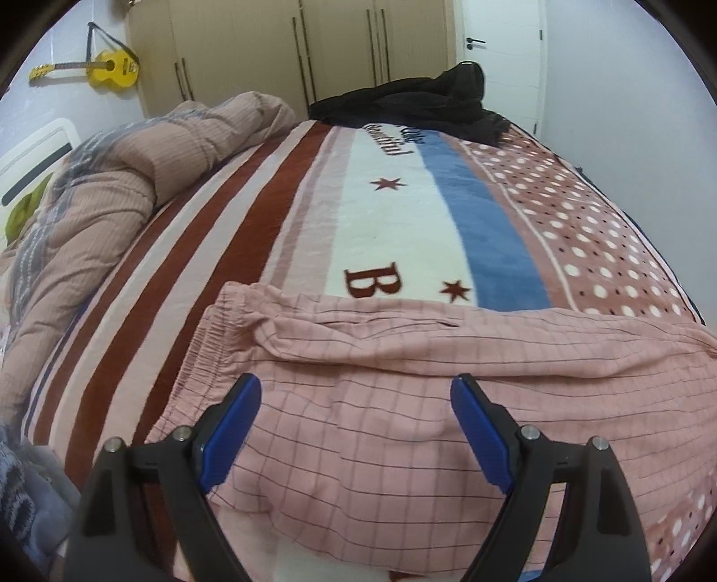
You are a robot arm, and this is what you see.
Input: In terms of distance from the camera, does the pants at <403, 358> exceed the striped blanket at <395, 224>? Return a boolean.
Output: false
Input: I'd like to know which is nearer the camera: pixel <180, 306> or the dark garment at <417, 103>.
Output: pixel <180, 306>
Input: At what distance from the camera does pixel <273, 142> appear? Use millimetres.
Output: 670
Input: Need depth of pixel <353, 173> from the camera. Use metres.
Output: 0.423
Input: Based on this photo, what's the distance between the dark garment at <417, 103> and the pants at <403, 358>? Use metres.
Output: 0.689
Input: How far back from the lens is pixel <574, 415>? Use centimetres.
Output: 12.4
